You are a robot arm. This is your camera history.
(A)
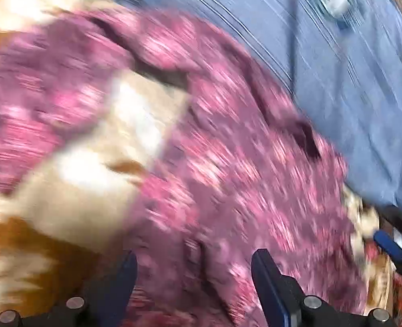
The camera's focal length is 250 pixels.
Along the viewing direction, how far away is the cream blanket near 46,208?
~13.1 centimetres

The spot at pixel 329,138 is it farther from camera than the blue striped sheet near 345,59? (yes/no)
yes

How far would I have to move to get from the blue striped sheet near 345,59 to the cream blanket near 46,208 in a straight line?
~54.2 centimetres

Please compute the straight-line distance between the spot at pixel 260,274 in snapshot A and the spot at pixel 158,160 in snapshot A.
~11.0 centimetres

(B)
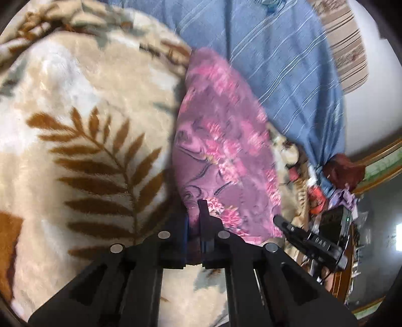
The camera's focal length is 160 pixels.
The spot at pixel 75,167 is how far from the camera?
~9.1 centimetres

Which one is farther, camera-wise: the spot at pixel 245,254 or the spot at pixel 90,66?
the spot at pixel 90,66

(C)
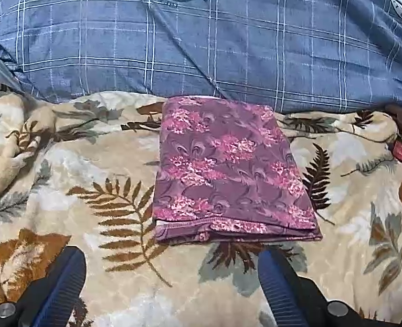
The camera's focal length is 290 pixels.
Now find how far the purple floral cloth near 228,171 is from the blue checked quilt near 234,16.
~37.4 centimetres

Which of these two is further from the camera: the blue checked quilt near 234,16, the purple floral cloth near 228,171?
the blue checked quilt

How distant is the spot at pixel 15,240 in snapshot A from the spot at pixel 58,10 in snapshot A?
~22.0 centimetres

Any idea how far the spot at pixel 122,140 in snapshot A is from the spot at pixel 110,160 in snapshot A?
~2.1 centimetres

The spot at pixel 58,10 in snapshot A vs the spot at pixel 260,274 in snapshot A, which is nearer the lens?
the spot at pixel 260,274 in snapshot A

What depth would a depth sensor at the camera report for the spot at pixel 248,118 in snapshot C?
~50.3 centimetres

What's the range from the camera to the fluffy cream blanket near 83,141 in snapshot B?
~9.9 centimetres

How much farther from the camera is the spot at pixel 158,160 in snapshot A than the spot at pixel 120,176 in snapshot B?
6.3 centimetres

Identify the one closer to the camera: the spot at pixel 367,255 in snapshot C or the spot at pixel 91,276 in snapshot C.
the spot at pixel 91,276 in snapshot C

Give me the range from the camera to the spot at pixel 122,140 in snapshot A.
~19.1 centimetres

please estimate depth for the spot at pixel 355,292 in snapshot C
~32.6 centimetres

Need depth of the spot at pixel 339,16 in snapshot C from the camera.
~58.4 centimetres

